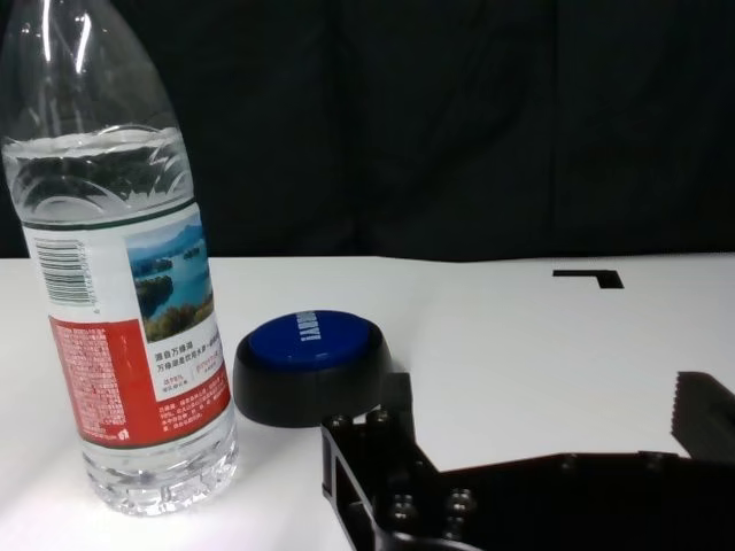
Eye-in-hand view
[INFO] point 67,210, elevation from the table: 130 mm
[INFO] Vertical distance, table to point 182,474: 18 mm
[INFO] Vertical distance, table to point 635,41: 164 mm
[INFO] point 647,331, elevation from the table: 0 mm
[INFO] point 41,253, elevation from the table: 115 mm
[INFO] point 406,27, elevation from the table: 186 mm
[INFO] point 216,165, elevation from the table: 87 mm
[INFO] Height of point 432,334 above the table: 0 mm
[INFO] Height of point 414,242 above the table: 16 mm
